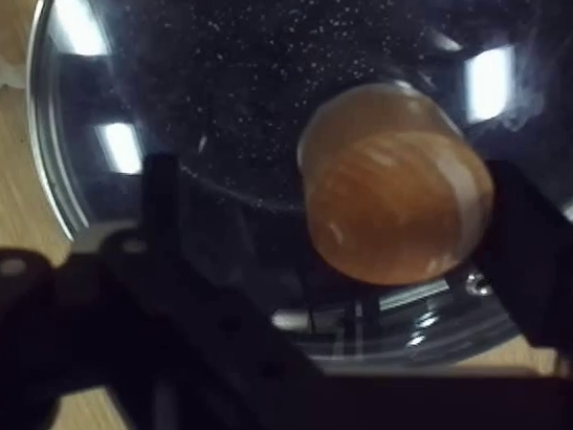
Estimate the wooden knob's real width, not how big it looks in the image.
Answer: 34 mm
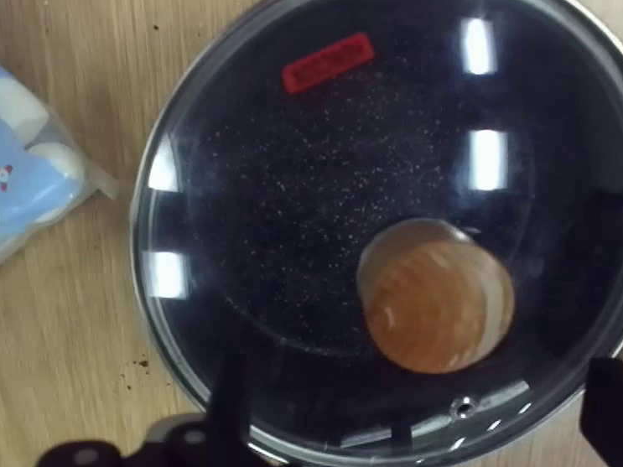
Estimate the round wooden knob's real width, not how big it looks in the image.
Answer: 41 mm
